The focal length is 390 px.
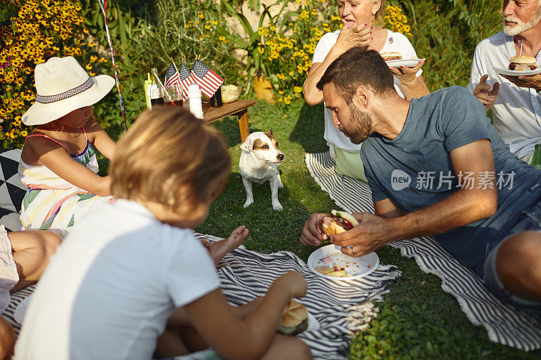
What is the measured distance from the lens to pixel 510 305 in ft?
8.23

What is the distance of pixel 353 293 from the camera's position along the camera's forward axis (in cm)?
286

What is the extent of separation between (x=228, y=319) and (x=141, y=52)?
7.68m

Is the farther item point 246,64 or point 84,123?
point 246,64

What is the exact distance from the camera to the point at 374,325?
2445mm

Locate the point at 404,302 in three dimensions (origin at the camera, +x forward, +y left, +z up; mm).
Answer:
(2693, -918, -841)

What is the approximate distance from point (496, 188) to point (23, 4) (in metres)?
6.96

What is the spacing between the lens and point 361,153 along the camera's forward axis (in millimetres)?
3367

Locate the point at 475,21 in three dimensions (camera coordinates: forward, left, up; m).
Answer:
(8.00, -4.17, 3.24)

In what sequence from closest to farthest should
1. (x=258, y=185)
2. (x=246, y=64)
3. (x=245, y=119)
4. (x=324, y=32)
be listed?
(x=258, y=185)
(x=245, y=119)
(x=324, y=32)
(x=246, y=64)

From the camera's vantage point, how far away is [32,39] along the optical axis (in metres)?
6.07

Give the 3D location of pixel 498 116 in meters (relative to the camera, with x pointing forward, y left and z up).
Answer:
(4.22, -2.46, 0.68)

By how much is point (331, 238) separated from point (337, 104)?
996 millimetres

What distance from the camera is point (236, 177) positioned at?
554 centimetres

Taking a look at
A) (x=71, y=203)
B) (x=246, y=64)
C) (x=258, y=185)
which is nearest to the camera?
(x=71, y=203)

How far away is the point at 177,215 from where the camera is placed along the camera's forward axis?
1.62 metres

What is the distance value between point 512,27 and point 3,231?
4.80 meters

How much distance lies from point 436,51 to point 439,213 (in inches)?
275

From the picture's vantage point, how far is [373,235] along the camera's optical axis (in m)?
2.66

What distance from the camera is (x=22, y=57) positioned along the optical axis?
6.04 meters

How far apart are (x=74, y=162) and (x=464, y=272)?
3206 mm

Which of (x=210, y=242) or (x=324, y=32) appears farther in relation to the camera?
(x=324, y=32)
